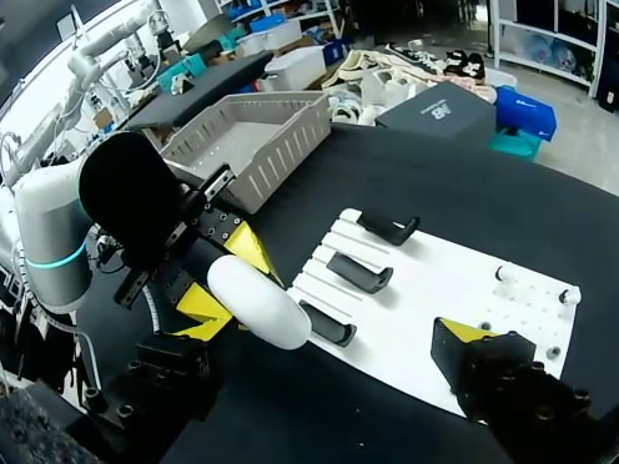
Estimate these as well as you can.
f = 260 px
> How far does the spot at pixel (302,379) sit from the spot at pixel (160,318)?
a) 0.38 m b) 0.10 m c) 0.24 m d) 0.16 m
c
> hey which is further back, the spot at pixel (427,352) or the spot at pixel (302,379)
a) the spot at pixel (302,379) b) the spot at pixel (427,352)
a
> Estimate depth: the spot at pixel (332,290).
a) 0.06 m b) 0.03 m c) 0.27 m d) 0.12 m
c
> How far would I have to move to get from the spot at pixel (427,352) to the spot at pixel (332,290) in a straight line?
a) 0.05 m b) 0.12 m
b
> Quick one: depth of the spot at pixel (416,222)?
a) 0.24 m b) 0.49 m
a
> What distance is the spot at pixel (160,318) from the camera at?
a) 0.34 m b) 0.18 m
a
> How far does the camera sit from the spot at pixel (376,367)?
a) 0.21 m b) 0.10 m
a
